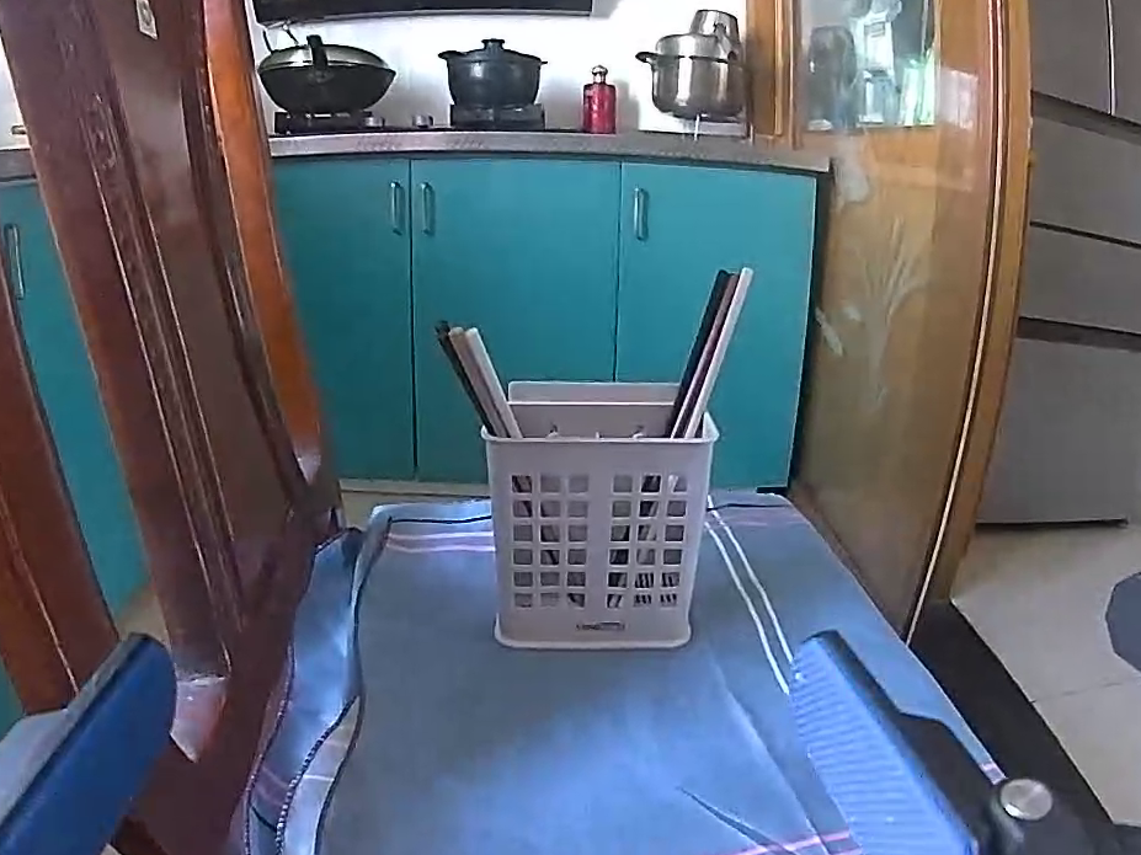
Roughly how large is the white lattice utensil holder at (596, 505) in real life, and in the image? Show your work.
Real span ≈ 18.1 cm
Edges: (596, 647), (601, 384)
Apparent span = √((601 − 596)² + (647 − 384)²) = 263 px
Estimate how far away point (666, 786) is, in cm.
37.0
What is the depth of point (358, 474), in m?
1.668
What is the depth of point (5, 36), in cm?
22.1
